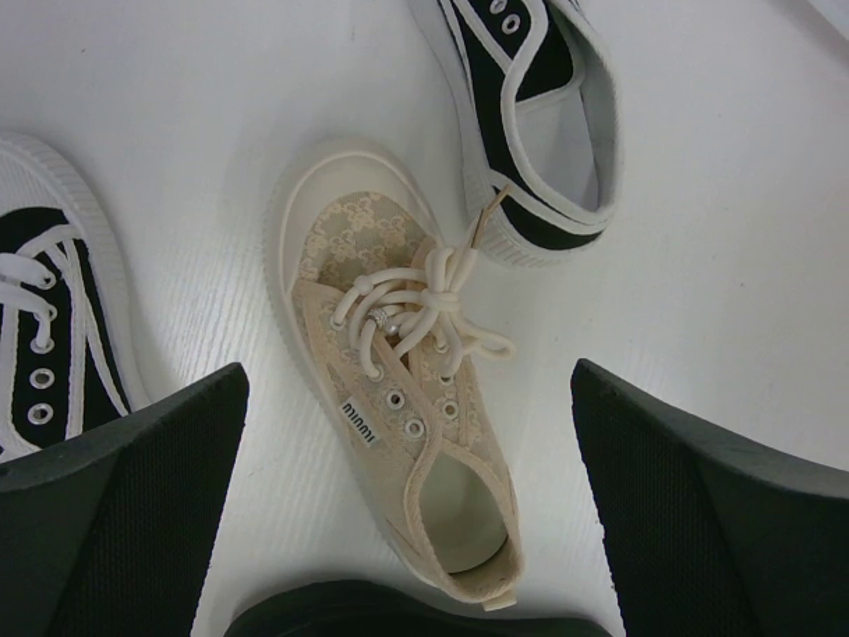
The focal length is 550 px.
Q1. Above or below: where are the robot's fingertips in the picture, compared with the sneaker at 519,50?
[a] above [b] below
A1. [b]

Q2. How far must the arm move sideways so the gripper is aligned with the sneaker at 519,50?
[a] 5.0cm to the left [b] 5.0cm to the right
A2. [b]

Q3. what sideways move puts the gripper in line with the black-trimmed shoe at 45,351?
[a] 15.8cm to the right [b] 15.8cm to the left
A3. [b]

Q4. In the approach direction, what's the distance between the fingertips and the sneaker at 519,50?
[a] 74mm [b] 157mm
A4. [b]

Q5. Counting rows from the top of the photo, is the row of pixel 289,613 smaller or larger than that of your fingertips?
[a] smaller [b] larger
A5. [b]

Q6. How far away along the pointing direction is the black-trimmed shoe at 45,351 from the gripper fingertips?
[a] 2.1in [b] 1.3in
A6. [a]

